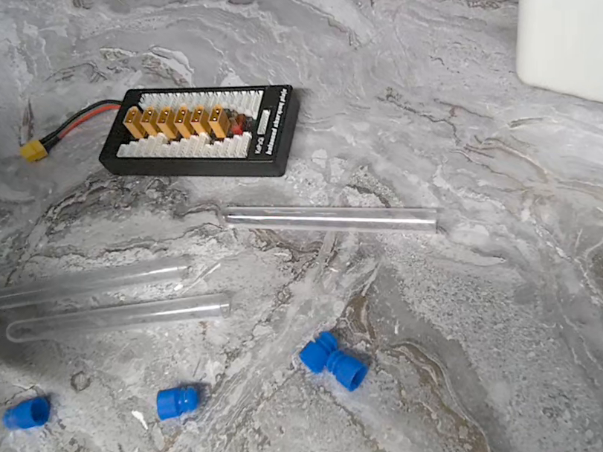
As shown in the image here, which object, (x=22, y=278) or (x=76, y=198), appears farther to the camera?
(x=76, y=198)

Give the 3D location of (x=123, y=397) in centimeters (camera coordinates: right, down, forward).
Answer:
(-10.5, 9.7, 32.2)

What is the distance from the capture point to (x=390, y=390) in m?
0.275

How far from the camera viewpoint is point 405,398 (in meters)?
0.271

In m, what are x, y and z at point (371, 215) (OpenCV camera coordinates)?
(0.049, -0.006, 0.333)

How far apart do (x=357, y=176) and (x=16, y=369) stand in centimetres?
25.2

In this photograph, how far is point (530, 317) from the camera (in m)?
0.271

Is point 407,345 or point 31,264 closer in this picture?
point 407,345

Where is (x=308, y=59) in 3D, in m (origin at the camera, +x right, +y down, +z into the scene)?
(0.009, -0.130, 0.427)

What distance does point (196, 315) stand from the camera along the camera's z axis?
0.334 metres

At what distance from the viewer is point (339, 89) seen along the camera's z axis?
40.0 cm

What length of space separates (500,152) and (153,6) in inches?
14.55

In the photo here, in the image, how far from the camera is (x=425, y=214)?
32.3cm

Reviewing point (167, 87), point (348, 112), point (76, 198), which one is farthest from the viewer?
point (167, 87)

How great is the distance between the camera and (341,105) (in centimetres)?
39.1

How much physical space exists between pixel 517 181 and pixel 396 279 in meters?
0.103

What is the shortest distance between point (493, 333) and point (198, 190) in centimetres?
23.1

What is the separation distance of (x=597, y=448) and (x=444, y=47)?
291 millimetres

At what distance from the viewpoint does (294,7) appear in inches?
18.38

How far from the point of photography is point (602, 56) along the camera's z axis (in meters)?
0.290

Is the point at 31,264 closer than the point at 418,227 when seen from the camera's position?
No

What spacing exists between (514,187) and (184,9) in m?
0.358

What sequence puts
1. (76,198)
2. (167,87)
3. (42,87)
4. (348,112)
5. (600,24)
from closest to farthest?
(600,24) < (348,112) < (76,198) < (167,87) < (42,87)
